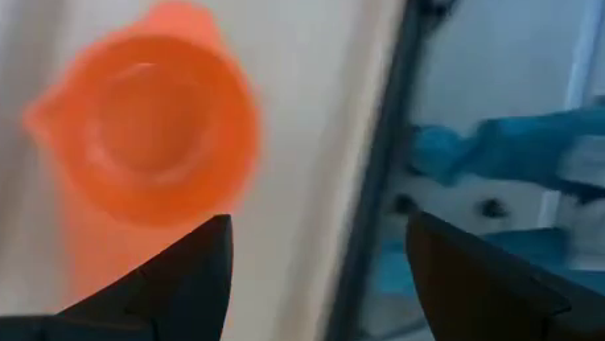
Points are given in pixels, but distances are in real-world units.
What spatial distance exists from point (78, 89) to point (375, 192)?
0.13 meters

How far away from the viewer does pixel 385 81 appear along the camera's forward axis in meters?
0.20

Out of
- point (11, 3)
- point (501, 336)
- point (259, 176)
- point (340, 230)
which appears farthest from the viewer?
point (340, 230)

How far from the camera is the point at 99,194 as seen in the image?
122mm

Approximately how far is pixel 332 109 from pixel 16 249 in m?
0.13

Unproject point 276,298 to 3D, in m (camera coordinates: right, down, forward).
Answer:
(-0.011, 0.054, 0.182)

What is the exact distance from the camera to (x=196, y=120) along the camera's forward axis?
138mm

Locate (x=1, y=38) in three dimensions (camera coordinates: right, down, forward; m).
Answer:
(-0.094, -0.041, 0.127)

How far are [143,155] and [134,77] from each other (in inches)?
0.98

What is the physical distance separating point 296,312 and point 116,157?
0.338 feet

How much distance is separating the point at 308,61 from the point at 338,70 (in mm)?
16

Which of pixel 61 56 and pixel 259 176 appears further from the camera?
pixel 259 176

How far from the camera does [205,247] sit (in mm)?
83

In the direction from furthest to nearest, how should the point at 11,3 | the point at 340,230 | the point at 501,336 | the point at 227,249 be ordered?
the point at 340,230, the point at 11,3, the point at 227,249, the point at 501,336

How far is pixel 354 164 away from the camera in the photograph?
0.20 metres

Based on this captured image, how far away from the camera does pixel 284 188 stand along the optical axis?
179 millimetres

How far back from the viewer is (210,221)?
99 millimetres

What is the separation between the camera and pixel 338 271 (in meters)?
0.20

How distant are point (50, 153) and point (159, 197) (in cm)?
3.4

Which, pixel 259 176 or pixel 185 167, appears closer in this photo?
pixel 185 167

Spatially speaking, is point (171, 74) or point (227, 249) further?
point (171, 74)

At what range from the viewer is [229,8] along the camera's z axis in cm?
16.1

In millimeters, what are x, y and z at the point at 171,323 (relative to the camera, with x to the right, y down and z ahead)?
(-20, 23, 63)
